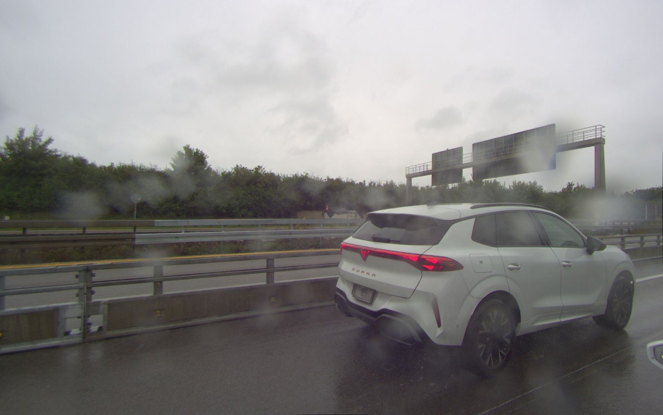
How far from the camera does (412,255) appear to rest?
2788 mm

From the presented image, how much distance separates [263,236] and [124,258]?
14.5 feet

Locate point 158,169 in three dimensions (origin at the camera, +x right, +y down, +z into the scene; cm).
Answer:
(-2025, -445, 3929)

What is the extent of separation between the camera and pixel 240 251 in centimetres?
1223

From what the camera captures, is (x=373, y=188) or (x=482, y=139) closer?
(x=482, y=139)

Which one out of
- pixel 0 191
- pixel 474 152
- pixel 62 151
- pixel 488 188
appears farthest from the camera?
pixel 488 188

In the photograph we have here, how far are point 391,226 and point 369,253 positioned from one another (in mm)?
326

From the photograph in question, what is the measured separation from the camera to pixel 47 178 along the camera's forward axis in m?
29.1

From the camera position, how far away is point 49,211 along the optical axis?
95.9ft

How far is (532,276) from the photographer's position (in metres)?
3.49

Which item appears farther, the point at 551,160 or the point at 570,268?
the point at 551,160

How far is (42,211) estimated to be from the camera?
28990 millimetres

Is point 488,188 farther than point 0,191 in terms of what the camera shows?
Yes

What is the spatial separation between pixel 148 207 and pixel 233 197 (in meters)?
8.30

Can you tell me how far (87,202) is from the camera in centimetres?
2992

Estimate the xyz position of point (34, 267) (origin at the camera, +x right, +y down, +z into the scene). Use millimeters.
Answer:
(-7468, 1362, 8464)

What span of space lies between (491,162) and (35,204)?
144 feet

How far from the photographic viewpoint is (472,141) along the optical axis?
40221 millimetres

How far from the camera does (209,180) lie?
3747 cm

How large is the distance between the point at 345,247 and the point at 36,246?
34.7ft

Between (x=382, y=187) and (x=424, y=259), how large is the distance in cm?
4819

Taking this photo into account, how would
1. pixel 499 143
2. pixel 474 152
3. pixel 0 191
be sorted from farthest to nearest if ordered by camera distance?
pixel 474 152 → pixel 499 143 → pixel 0 191

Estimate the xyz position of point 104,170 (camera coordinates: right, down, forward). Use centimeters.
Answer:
(-2262, -372, 3345)
